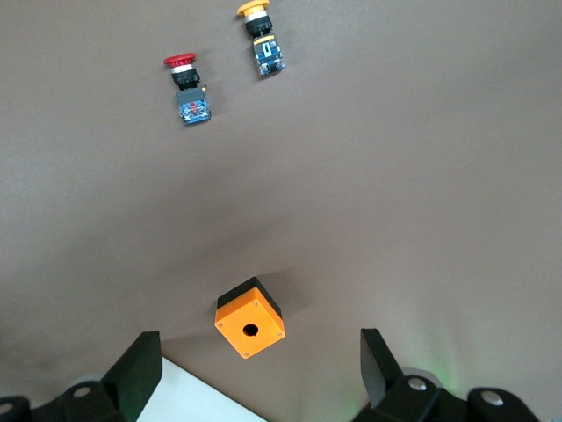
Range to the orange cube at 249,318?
0.472 m

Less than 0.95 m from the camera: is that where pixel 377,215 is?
Yes

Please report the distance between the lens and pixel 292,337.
0.568 m

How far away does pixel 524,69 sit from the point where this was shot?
0.459 m

